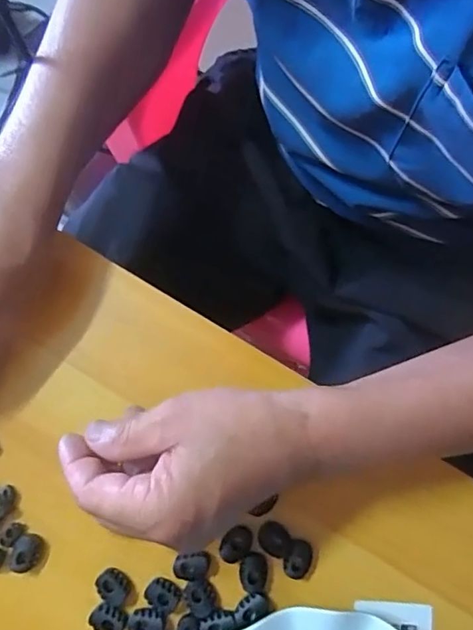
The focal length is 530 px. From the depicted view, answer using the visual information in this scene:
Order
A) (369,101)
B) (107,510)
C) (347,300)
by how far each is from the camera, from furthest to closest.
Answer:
1. (347,300)
2. (369,101)
3. (107,510)

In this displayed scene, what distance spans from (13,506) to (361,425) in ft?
0.78

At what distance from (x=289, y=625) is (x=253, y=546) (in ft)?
0.16

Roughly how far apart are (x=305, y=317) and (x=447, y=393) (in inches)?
10.92

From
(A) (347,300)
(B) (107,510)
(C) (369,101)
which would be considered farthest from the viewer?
(A) (347,300)

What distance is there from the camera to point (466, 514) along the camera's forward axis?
0.33 metres

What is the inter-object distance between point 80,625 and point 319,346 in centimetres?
28.8

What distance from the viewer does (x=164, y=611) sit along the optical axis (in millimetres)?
339

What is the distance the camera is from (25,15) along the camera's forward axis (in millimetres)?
635

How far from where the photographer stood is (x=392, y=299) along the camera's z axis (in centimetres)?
42.1

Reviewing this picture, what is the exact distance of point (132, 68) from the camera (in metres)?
0.36

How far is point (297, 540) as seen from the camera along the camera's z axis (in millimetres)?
342

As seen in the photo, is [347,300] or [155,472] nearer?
[155,472]

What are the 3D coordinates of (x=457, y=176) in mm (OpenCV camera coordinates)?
(126, -79, 291)

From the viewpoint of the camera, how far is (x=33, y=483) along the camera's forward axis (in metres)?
0.36

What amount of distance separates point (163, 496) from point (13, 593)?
167 millimetres

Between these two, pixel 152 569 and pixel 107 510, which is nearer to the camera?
pixel 107 510

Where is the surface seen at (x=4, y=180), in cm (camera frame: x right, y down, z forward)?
(-14.1, -8.3, 33.7)

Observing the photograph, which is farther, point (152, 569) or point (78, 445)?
point (152, 569)

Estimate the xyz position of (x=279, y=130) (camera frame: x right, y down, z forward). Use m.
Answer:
(0.033, -0.137, 0.389)

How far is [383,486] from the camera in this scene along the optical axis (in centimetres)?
32.9

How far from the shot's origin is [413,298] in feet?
1.35

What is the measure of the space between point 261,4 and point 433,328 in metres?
0.26
